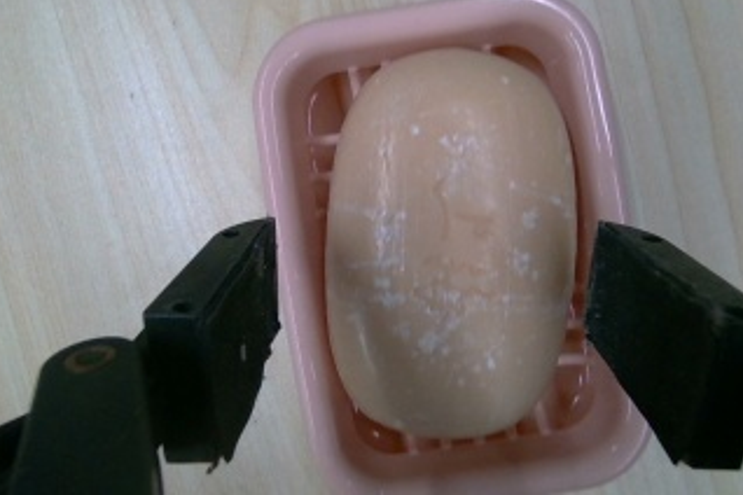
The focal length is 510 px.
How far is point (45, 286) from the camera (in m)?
0.157
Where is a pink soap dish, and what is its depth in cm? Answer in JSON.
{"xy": [573, 442], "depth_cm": 12.7}
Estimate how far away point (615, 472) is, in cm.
12.3
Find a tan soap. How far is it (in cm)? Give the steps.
Location: (449, 243)
Edge pixels: (439, 437), (462, 50)
Apparent size = √((462 − 439)² + (437 − 50)²) = 388 px
Physical size ≈ 9.0 cm
Depth = focal length × physical size ÷ apparent size = 510 × 9.0 ÷ 388 = 11.8 cm
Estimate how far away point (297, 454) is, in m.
0.157
